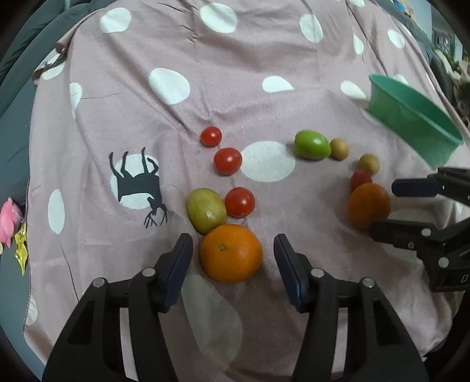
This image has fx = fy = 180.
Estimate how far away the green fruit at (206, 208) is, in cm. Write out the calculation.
Real size ≈ 3.3 cm
Edges: (189, 218), (222, 199)
Apparent size = √((222 − 189)² + (218 − 199)²) = 38 px
Distance from the camera = focal length × real size / apparent size = 180 × 3.3 / 38 = 15.6 cm
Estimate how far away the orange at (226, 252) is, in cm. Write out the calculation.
Real size ≈ 4.5 cm
Edges: (199, 249), (262, 257)
Apparent size = √((262 − 199)² + (257 − 249)²) = 64 px
Distance from the camera = focal length × real size / apparent size = 180 × 4.5 / 64 = 12.7 cm
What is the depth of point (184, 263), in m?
0.095
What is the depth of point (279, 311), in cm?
10.1
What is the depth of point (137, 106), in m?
0.205
